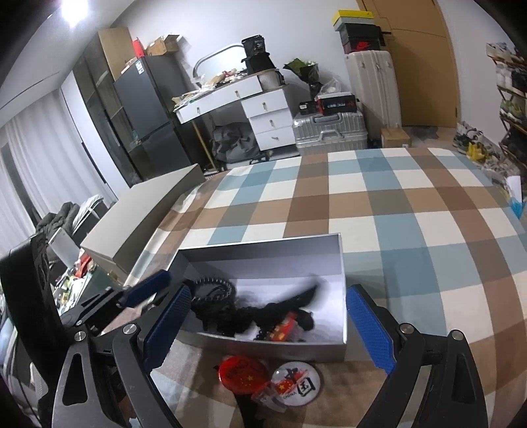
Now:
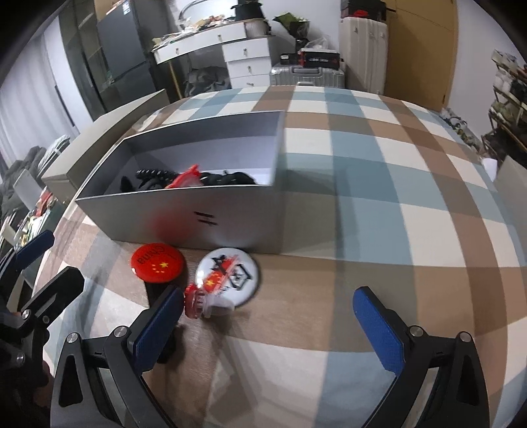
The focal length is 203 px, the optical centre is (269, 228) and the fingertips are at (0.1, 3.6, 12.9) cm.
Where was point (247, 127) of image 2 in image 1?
[306, 248]
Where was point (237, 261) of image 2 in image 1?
[306, 375]
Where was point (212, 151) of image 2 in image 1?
[273, 265]
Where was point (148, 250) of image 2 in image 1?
[233, 364]
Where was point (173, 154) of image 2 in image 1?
[232, 265]
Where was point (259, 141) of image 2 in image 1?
[318, 258]
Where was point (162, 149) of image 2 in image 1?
[220, 261]
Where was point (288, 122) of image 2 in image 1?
[332, 211]
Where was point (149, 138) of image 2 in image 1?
[206, 251]
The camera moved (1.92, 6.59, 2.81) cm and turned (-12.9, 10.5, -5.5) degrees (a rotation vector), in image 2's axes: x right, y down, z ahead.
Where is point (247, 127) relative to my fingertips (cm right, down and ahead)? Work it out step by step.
Same point in image 1: (306, 248)
Lens distortion: too large to triangulate
Depth ~ 16.2 cm
Right of the camera ~ -1.9 cm
Down from the camera ~ -8.9 cm
Offset = (right, down, depth) - fingertips = (-1.9, -8.9, 16.2) - (0.1, 3.6, 12.9) = (-2.0, -12.5, 3.3) cm
Between the fingers? no
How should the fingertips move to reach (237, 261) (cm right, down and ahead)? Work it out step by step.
Same point in image 1: (306, 375)
Lens distortion: too large to triangulate
Depth ~ 13.6 cm
Right of the camera = (x - centre x) * depth / focal length = (237 - 269) * 13.6 / 203 = -2.1 cm
Down from the camera = (y - centre y) * depth / focal length = (261 - 228) * 13.6 / 203 = 2.2 cm
Offset = (right, down, depth) - fingertips = (-2.1, 2.2, 13.6) - (0.1, 3.6, 12.9) = (-2.2, -1.4, 0.7) cm
Between the fingers? maybe
